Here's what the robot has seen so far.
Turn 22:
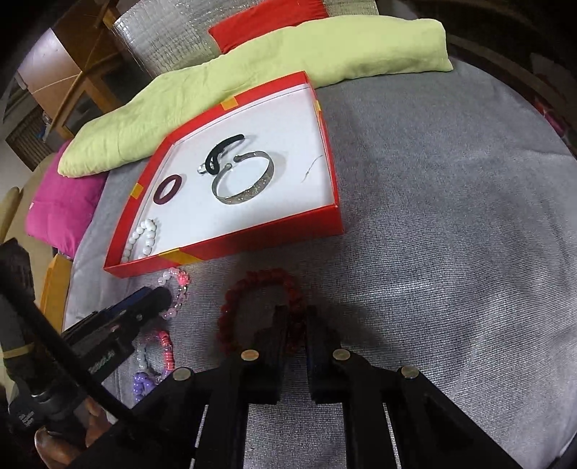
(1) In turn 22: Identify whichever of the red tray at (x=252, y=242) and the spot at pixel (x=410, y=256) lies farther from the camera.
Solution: red tray at (x=252, y=242)
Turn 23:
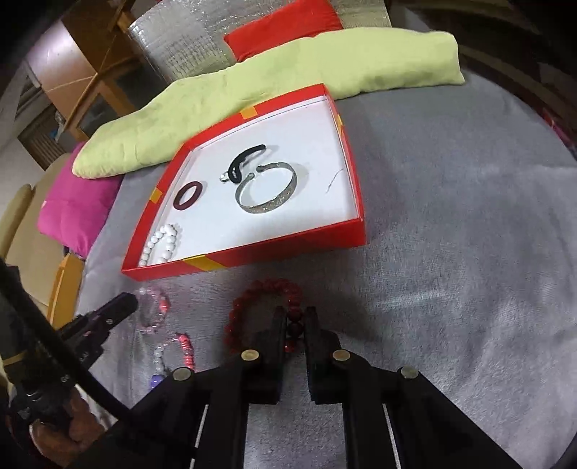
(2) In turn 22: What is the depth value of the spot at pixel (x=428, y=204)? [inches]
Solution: 5.1
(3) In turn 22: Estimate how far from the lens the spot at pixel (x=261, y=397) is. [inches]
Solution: 2.6
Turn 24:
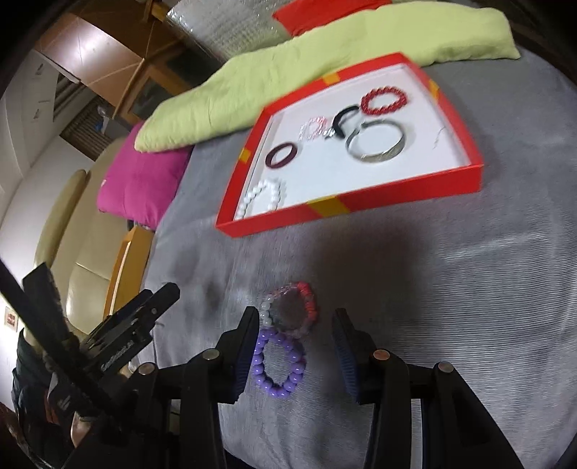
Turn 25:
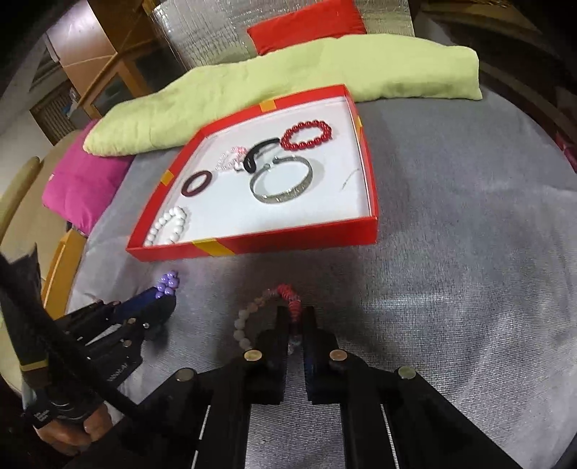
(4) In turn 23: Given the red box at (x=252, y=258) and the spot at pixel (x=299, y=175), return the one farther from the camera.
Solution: spot at pixel (x=299, y=175)
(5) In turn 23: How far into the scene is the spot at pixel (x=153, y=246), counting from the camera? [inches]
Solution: 9.5
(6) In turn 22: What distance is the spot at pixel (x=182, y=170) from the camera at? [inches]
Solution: 10.2
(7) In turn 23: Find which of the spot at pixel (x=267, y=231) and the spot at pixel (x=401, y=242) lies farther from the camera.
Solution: spot at pixel (x=267, y=231)
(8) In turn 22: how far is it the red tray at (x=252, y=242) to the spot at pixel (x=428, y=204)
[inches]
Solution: 4.9
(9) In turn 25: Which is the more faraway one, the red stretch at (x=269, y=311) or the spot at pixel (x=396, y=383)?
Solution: red stretch at (x=269, y=311)
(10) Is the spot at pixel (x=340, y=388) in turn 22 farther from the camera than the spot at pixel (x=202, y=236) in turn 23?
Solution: no
